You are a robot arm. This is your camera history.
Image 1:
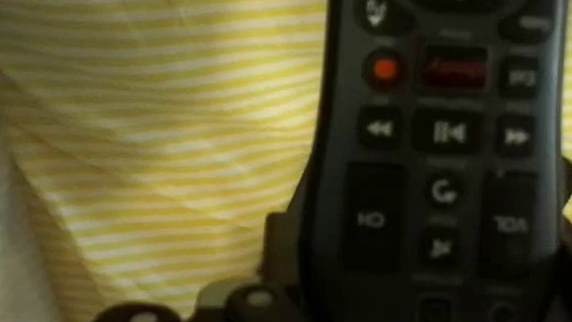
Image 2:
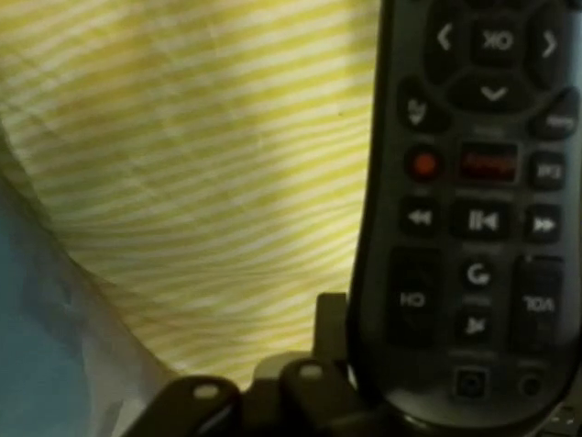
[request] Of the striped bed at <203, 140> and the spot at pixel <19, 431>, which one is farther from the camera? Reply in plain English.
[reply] The spot at pixel <19, 431> is more distant.
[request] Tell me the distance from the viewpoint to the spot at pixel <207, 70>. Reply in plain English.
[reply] I'd estimate 26.2 cm.
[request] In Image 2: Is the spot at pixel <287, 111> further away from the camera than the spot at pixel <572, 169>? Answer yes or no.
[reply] Yes.
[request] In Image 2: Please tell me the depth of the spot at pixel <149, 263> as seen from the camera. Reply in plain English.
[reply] Depth: 31.3 cm.
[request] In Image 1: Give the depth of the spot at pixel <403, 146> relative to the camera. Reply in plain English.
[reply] It's 13.7 cm away.
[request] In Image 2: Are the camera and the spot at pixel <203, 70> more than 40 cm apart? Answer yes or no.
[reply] No.
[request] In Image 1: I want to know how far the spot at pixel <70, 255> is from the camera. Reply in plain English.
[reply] Depth: 36.7 cm.
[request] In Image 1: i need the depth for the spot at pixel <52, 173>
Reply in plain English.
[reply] Around 34.8 cm.
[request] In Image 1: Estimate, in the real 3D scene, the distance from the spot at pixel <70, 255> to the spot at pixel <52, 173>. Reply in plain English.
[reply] 4.5 cm
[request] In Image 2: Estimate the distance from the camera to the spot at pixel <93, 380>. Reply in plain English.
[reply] Estimated at 33.2 cm.
